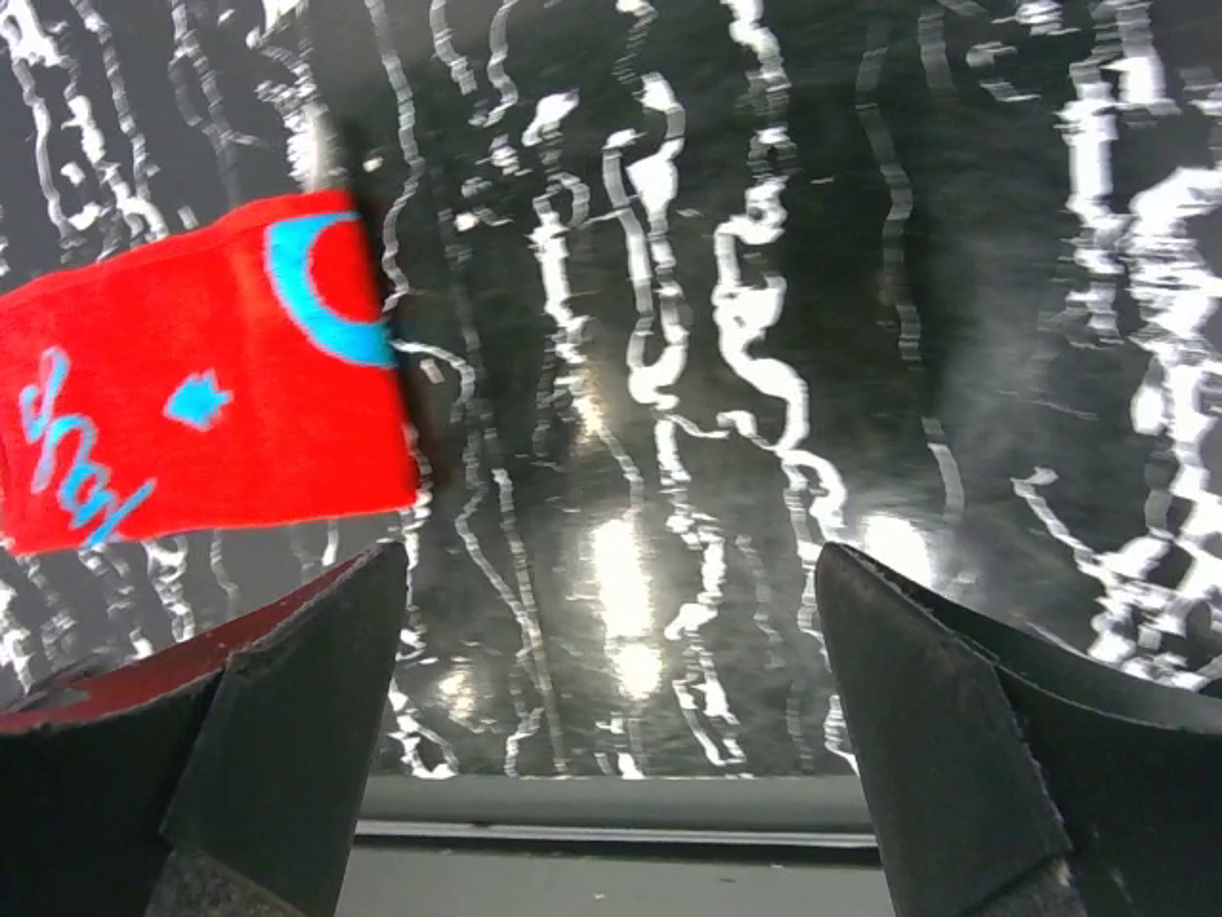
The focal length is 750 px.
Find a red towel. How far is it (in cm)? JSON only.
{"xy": [197, 381], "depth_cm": 34.2}
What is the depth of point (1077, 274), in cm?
25.0
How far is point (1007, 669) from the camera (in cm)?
8.5
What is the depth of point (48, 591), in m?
0.428
